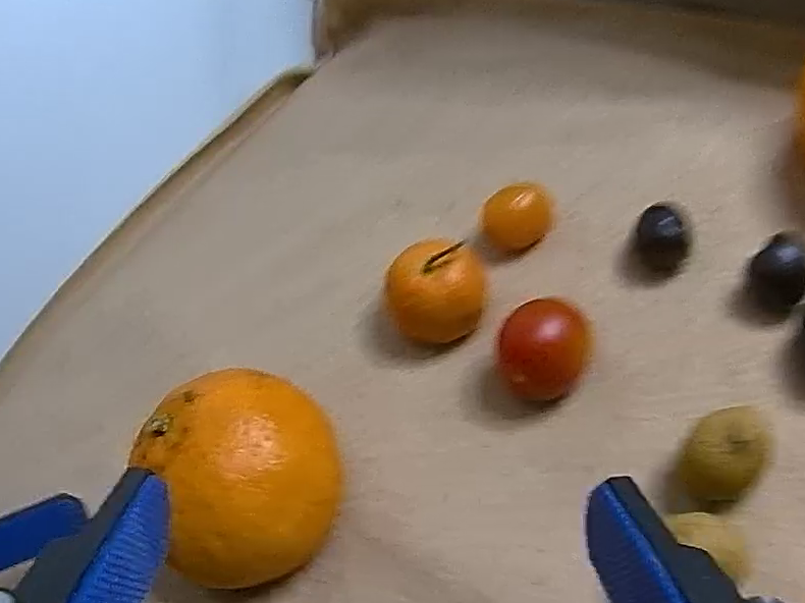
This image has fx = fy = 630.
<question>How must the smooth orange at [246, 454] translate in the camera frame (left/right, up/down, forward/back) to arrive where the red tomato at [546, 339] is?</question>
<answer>Right: 8.8 cm, up: 3.2 cm, forward: 1.5 cm</answer>
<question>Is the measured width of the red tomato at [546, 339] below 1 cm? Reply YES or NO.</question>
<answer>NO</answer>
